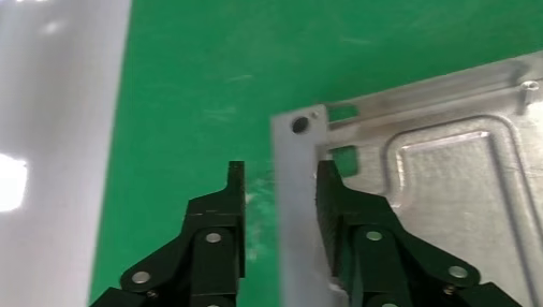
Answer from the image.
Is the camera more than 0.08 m away from the plate at <460, 194>? (Y/N)
Answer:
Y.
Is the camera more than 0.2 m away from point <272, 61>? (Y/N)
Answer:
Y.
Is the camera more than 0.24 m away from point <478, 258>? (Y/N)
Answer:
N.
Is the camera more than 0.3 m away from point <375, 180>? (Y/N)
Answer:
N.
Is the camera more than 0.5 m away from point <448, 66>? (Y/N)
Answer:
N.
Is the camera more than 0.1 m away from point <195, 60>? (Y/N)
Answer:
Y.
How far is point <380, 103> to the plate at <460, 194> in m? Digits only.
Answer:
0.05
